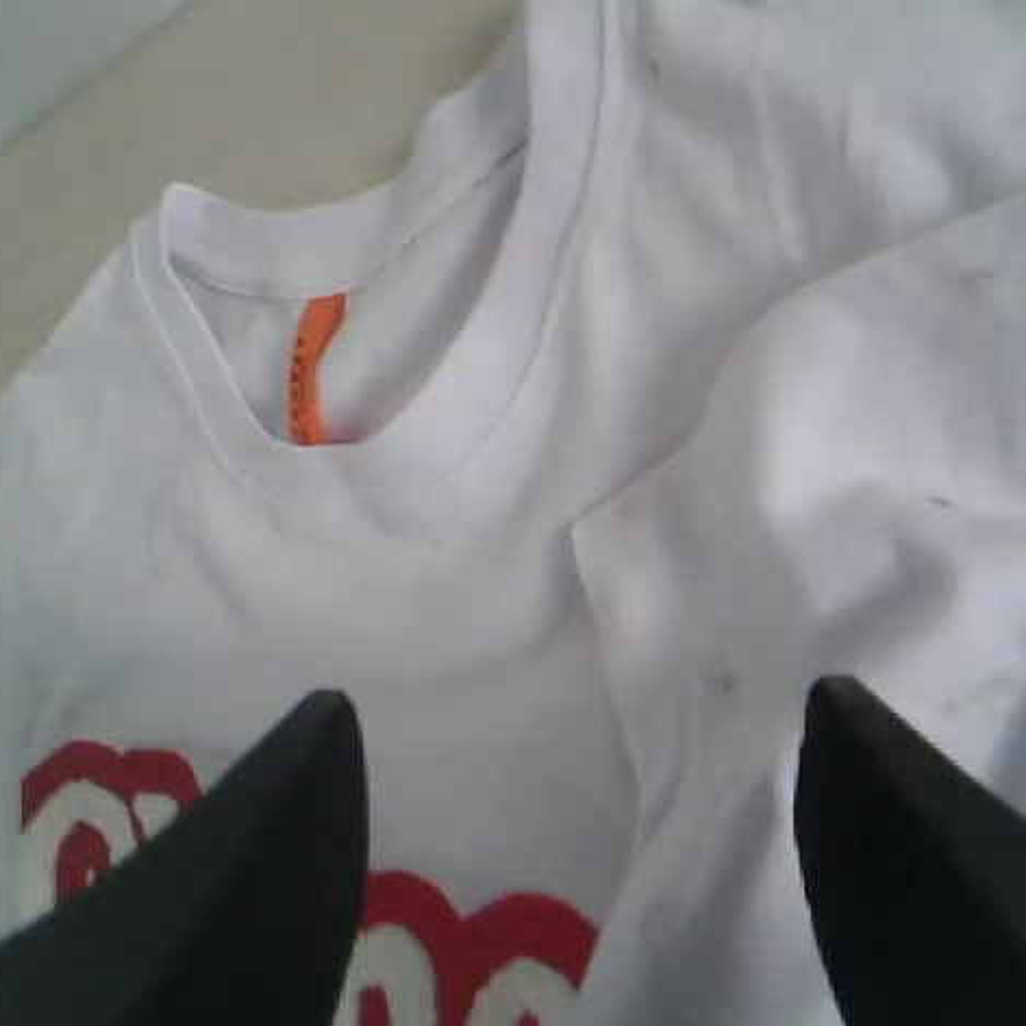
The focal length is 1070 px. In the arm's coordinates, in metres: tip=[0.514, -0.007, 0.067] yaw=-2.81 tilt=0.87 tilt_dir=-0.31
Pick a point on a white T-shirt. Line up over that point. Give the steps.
White T-shirt: pixel (666, 168)
Going straight down, the gripper lands at: (835, 740)
Gap right in the picture ≈ -0.029 m
Gap up in the picture ≈ 0.097 m
Picture right, in the arm's axes = (cos(yaw), sin(yaw)) = (cos(-2.81), sin(-2.81)) = (-0.946, -0.326)
Picture up, in the arm's axes = (-sin(yaw), cos(yaw)) = (0.326, -0.946)
Move = gap right × picture right + gap up × picture up = -0.029 × (-0.946, -0.326) + 0.097 × (0.326, -0.946) = (0.059, -0.082) m
New position = tip + move = (0.514, -0.007) + (0.059, -0.082) = (0.573, -0.089) m
Length of the move = √(0.059² + (-0.082)²) = 0.101 m
Lined up before the move (within 0.02 m)? 0.101 ≥ 0.02, so no
